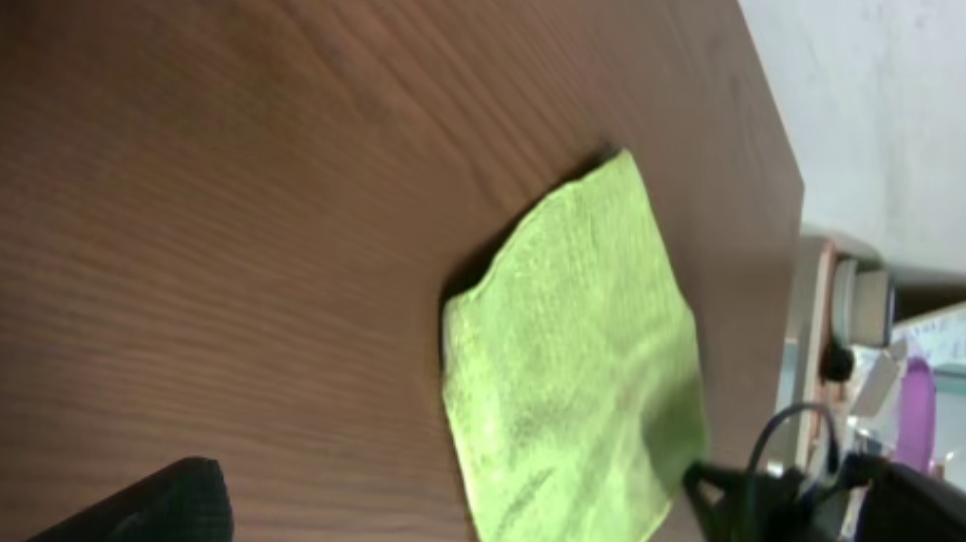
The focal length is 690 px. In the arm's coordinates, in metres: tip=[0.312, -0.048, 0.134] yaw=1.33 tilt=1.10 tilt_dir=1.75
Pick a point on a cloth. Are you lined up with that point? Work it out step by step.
Cloth: pixel (570, 380)
Going straight down, the gripper lands at: (12, 361)
Error right in the picture ≈ 0.289 m
Error up in the picture ≈ -0.071 m
Picture right, in the arm's axes = (cos(yaw), sin(yaw)) = (cos(1.33), sin(1.33)) = (0.238, 0.971)
Picture up, in the arm's axes = (-sin(yaw), cos(yaw)) = (-0.971, 0.238)
Move = error right × picture right + error up × picture up = 0.289 × (0.238, 0.971) + (-0.071) × (-0.971, 0.238) = (0.138, 0.264) m
New position = tip + move = (0.312, -0.048) + (0.138, 0.264) = (0.450, 0.216) m
Distance to move = √(0.138² + 0.264²) = 0.298 m
Lined up (within 0.02 m)? 0.298 ≥ 0.02, so no
